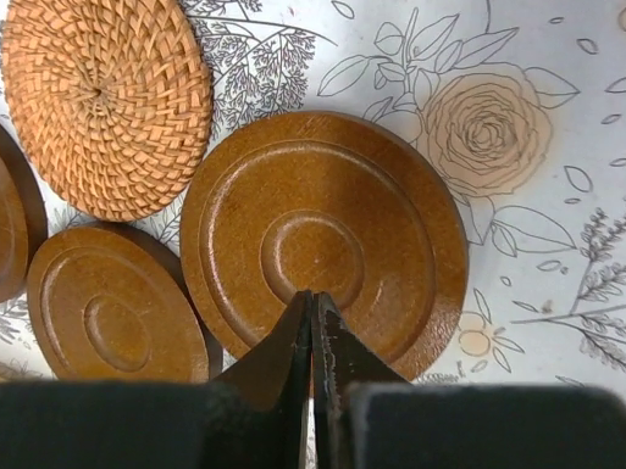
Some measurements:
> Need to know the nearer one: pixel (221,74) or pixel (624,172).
That would be pixel (624,172).
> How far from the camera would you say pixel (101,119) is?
0.196 m or so.
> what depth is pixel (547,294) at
The depth is 0.153 m.
